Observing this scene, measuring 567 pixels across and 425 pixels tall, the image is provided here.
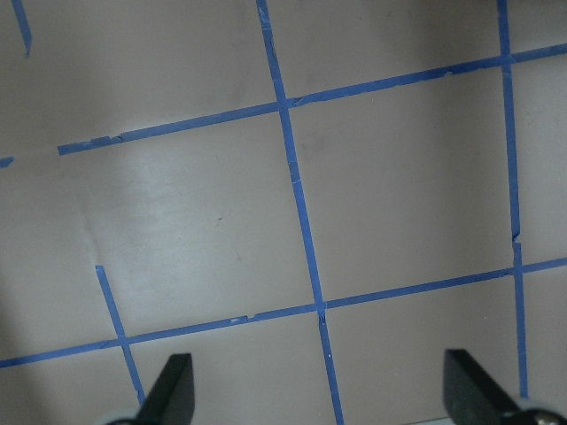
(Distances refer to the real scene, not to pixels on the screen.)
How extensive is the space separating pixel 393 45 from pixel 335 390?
41.7 centimetres

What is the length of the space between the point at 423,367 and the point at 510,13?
16.33 inches

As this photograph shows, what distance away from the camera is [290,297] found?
49.3 centimetres

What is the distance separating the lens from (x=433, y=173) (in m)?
0.455

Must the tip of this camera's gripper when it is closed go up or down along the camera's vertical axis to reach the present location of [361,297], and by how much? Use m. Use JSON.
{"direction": "down", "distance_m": 0.043}

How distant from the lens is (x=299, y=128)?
44.2cm

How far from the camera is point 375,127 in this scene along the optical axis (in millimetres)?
442

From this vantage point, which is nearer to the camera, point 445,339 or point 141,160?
point 141,160

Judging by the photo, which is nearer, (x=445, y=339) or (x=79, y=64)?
(x=79, y=64)

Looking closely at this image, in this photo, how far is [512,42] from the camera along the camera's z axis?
42.0 cm

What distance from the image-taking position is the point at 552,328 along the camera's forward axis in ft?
1.670

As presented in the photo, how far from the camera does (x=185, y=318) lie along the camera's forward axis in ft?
1.635

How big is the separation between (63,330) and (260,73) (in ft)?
1.267

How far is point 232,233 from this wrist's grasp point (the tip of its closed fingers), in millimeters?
321

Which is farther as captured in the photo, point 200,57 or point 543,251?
point 543,251

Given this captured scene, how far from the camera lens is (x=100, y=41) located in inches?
16.42

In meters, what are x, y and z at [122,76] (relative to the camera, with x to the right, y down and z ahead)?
(-0.168, -0.143, 0.426)

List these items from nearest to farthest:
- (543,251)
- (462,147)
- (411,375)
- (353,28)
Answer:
(353,28)
(462,147)
(543,251)
(411,375)

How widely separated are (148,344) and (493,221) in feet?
1.431

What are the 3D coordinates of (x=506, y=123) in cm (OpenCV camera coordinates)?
(23.9, -9.8, 44.2)

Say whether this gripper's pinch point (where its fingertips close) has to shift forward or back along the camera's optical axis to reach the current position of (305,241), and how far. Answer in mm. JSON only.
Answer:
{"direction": "forward", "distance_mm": 314}

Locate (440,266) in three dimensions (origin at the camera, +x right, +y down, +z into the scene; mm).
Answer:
(184, 61, 485)

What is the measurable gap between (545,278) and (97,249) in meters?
0.530

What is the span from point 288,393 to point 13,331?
349mm

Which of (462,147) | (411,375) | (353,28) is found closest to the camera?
(353,28)

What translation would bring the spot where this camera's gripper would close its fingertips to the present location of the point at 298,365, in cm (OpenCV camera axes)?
(0.5, 13.3, 35.7)

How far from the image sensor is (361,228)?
472mm
